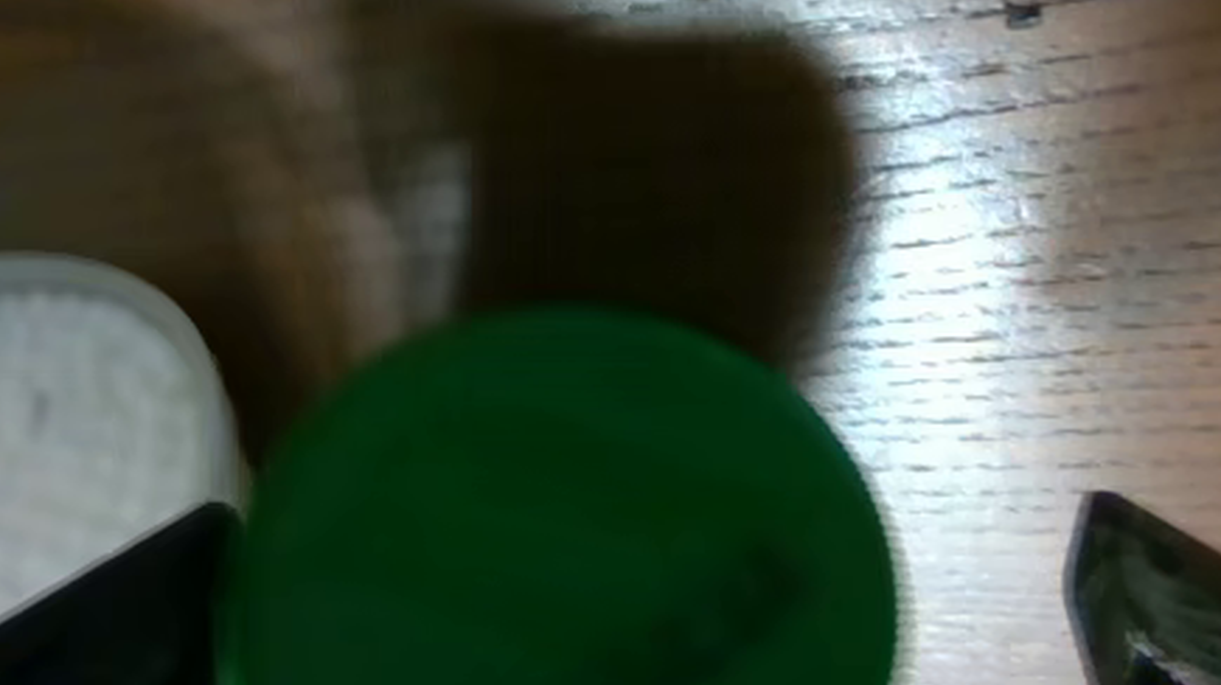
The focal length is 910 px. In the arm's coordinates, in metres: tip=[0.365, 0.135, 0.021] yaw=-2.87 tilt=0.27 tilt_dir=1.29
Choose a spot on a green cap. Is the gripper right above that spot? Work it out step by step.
Green cap: at (568, 568)
Spot straight below the gripper: (679, 356)
Offset right in the image ≈ -0.004 m
Offset up in the image ≈ 0.017 m (as if seen from straight overhead; perspective puts the point's pixel below the landing spot)
Image right, in the arm's axes = (cos(yaw), sin(yaw)) = (cos(-2.87), sin(-2.87)) = (-0.963, -0.268)
Image up, in the arm's axes = (-sin(yaw), cos(yaw)) = (0.268, -0.963)
Move = offset right · image right + offset up · image up = -0.004 · (-0.963, -0.268) + 0.017 · (0.268, -0.963) = (0.008, -0.015) m
Goal = tip + move = (0.365, 0.135) + (0.008, -0.015) = (0.373, 0.120) m
Distance to move = √(0.008² + (-0.015)²) = 0.017 m
Lined up (within 0.02 m)? 0.017 < 0.02, so yes
